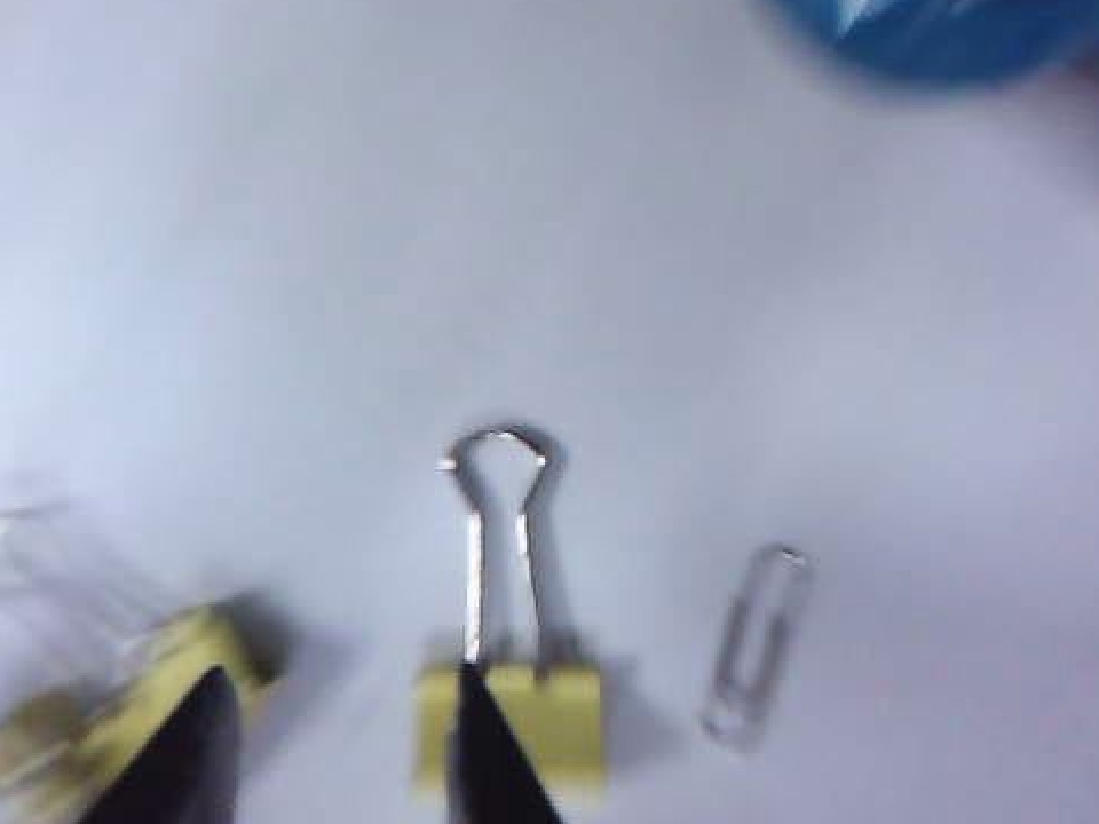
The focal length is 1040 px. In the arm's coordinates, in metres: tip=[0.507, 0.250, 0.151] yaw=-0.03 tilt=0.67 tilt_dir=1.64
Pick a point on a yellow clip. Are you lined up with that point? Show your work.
Yellow clip: pixel (550, 701)
Going straight down, the gripper lands at: (420, 578)
Gap right in the image: about 0.018 m
Gap up in the image: about -0.015 m
Image right, in the arm's axes = (cos(yaw), sin(yaw)) = (cos(-0.03), sin(-0.03)) = (1.000, -0.030)
Image up, in the arm's axes = (-sin(yaw), cos(yaw)) = (0.030, 1.000)
Move = gap right * image right + gap up * image up = 0.018 * (1.000, -0.030) + (-0.015) * (0.030, 1.000) = (0.018, -0.016) m
Goal = tip + move = (0.507, 0.250) + (0.018, -0.016) = (0.525, 0.234) m
Distance to move = sqrt(0.018^2 + (-0.016)^2) = 0.024 m
Lined up (within 0.02 m)? 0.024 >= 0.02, so no
